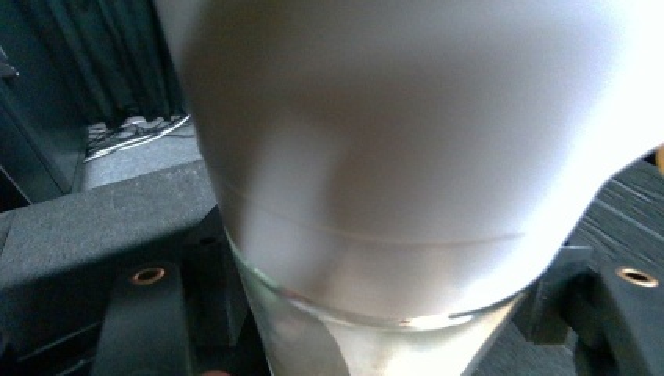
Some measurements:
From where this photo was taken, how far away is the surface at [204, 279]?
7.9 cm.

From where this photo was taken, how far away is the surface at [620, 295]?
6.3 cm.

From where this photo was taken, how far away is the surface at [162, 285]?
6.5 cm.

